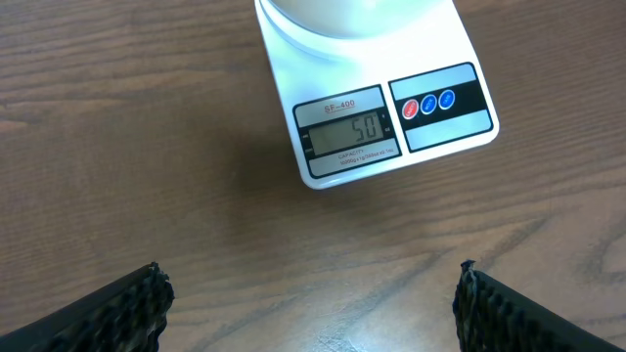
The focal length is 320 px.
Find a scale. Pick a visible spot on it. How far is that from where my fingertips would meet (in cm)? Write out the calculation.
Where the fingertips would meet: pixel (312, 289), depth: about 9.5 cm
Scale: pixel (385, 98), depth: about 23.1 cm
Forward = object depth - fingertip depth = 23.1 - 9.5 = 13.6 cm
Right of the fingertips: about 5.2 cm
Down from the fingertips: about -9.1 cm
Total distance = sqrt(forward^2 + right^2 + down^2) = sqrt(13.6^2 + 5.2^2 + (-9.1)^2) = 17.2 cm
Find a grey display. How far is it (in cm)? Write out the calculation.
Pixel: (357, 130)
Edge pixels: (311, 142), (379, 124)
Apparent size = sqrt((379 - 311)^2 + (142 - 124)^2) = 70 px
Actual size: about 5.1 cm
Distance = focal length * actual size / apparent size = 320 * 5.1 / 70 = 23.3 cm
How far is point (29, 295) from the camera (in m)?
0.216
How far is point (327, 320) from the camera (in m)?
0.215
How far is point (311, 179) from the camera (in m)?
0.222
